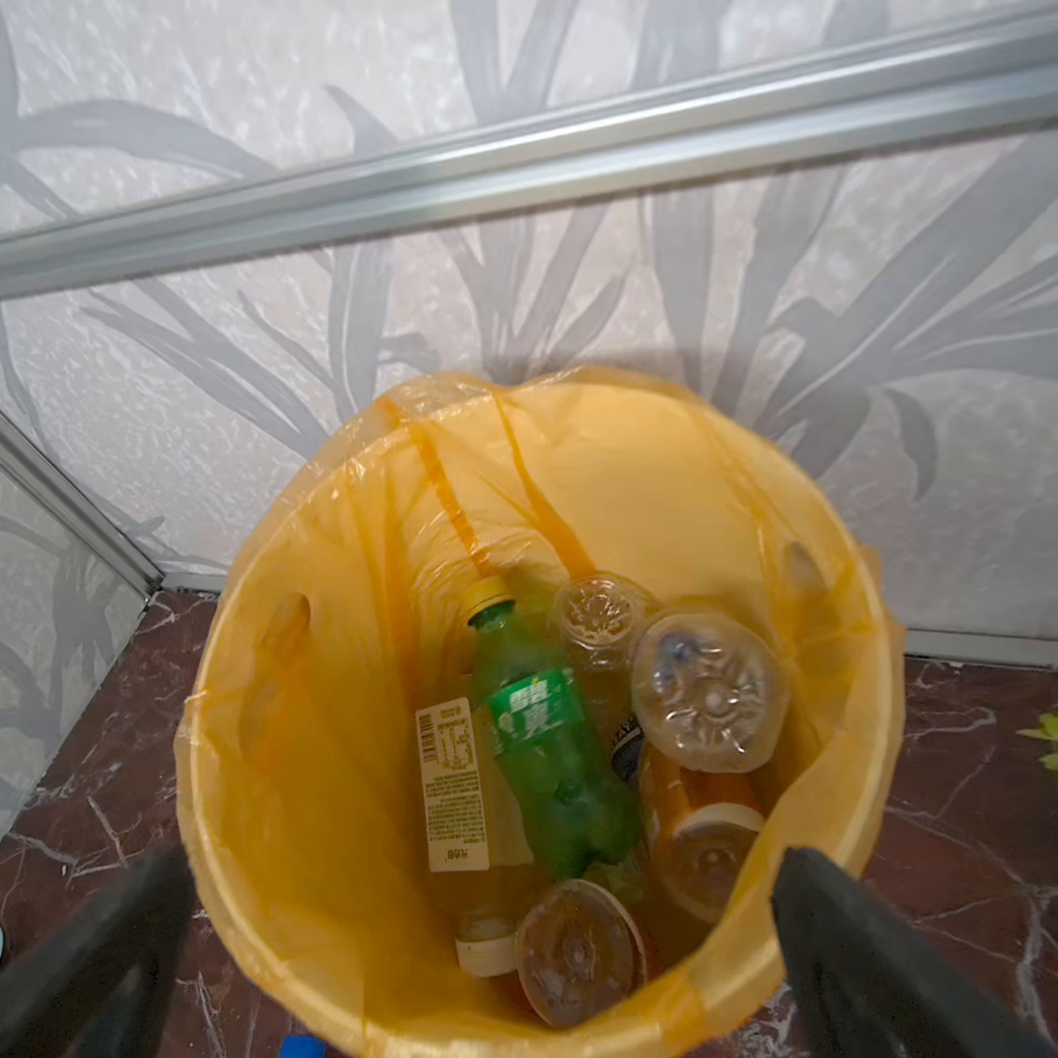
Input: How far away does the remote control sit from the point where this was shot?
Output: I can't spot any remote control.
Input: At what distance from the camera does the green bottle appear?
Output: The camera sees the green bottle at a depth of 33 cm.
